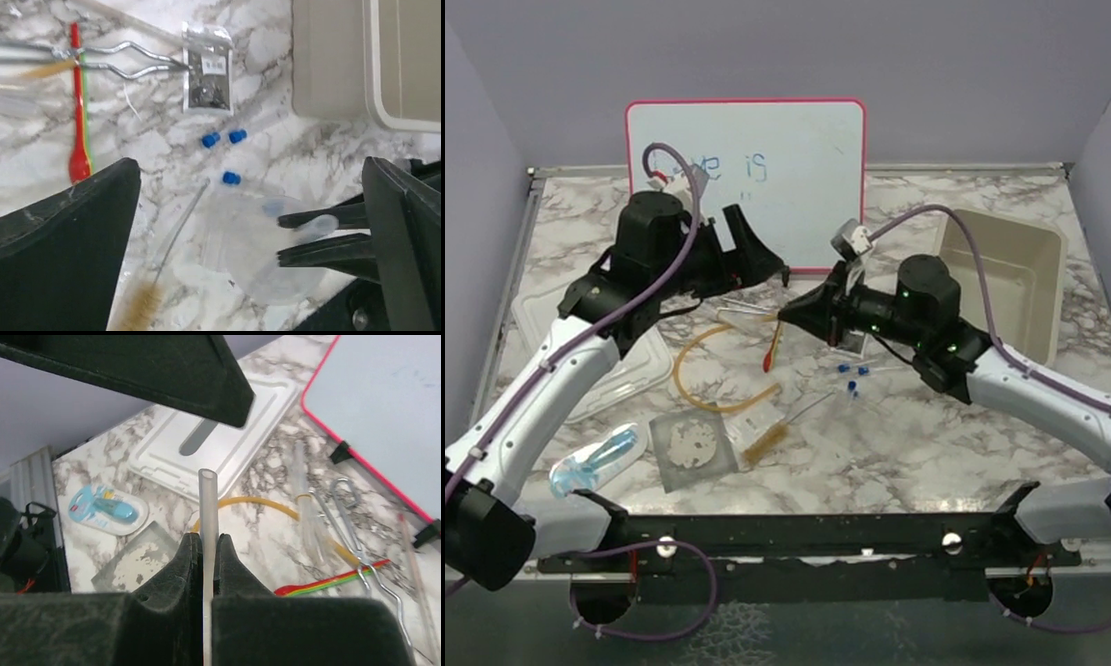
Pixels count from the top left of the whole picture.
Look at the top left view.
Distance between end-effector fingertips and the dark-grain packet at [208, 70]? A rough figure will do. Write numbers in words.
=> thirty centimetres
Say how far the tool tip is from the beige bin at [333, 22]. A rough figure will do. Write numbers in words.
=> thirty-four centimetres
